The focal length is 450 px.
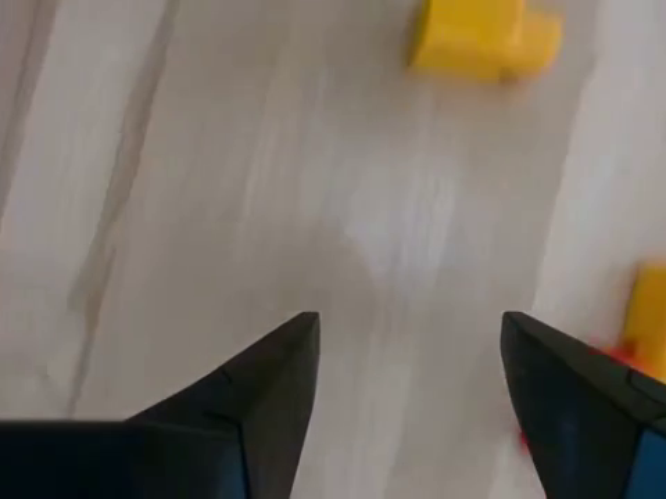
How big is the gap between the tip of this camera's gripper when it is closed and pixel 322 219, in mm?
101

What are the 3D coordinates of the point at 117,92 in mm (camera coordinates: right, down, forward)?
(-92, -67, 199)

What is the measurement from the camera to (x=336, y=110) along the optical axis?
20.1 cm

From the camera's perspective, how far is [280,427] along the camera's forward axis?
76mm

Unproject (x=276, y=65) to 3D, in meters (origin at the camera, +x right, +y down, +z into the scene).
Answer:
(-0.024, -0.081, 0.201)

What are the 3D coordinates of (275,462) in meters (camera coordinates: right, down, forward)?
(-0.009, 0.035, 0.074)

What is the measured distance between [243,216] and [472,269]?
0.346 feet

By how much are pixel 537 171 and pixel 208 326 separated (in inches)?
6.50

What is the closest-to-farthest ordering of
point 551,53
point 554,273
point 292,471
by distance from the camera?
point 292,471 < point 551,53 < point 554,273

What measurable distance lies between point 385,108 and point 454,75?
0.117 ft

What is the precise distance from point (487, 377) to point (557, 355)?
5.28 inches

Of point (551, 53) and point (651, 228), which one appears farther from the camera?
point (651, 228)

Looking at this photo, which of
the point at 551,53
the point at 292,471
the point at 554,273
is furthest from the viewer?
the point at 554,273

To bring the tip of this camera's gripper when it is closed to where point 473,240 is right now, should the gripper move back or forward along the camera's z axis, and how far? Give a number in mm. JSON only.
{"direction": "forward", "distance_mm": 94}

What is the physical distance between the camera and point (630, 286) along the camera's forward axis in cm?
20.3

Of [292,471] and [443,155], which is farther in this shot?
[443,155]

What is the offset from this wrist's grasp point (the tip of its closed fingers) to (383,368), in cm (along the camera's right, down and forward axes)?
(0.3, 3.4, 9.2)

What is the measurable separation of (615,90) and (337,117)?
0.135 meters

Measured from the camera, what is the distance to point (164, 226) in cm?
19.9

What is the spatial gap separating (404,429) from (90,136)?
0.187 m

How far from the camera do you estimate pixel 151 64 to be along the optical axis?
20.0 cm

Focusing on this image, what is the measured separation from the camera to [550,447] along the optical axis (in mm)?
80

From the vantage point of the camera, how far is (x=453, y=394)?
0.200m

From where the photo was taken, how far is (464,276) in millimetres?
202

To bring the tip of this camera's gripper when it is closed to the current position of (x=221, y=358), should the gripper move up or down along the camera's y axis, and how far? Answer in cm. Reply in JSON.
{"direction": "down", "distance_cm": 2.8}

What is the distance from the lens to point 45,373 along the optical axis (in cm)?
19.6

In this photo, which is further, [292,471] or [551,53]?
[551,53]
